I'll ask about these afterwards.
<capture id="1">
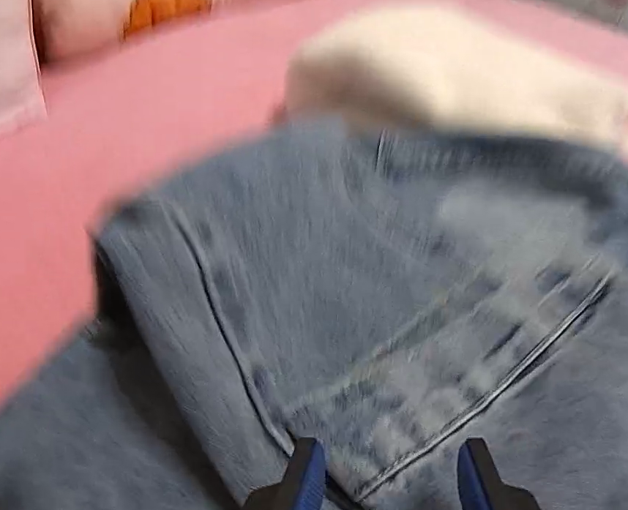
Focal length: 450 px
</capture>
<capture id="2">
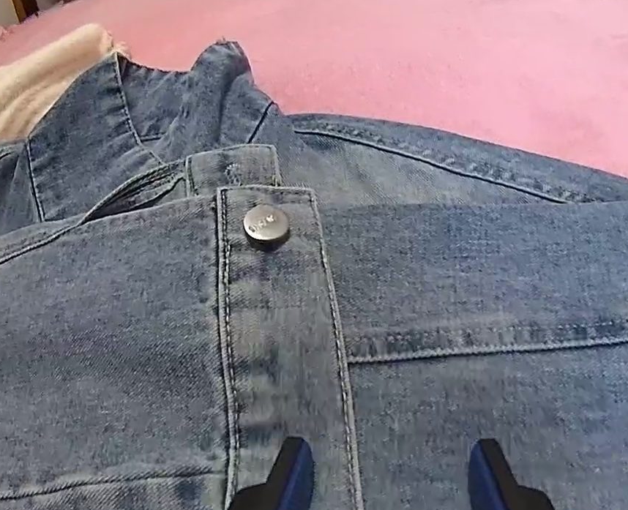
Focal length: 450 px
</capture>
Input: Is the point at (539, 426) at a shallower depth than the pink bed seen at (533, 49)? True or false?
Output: true
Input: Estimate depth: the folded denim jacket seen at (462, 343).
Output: 13.2 cm
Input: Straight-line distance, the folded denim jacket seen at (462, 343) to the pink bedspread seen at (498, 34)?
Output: 30.3 cm
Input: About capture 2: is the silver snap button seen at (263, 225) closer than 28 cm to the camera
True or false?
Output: true
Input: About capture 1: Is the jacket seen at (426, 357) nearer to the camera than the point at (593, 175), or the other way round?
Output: the jacket seen at (426, 357)
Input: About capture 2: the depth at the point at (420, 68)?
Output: 27.5 cm
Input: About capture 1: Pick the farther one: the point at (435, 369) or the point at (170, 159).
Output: the point at (170, 159)
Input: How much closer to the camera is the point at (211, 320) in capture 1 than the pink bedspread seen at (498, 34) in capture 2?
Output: 17.2 cm
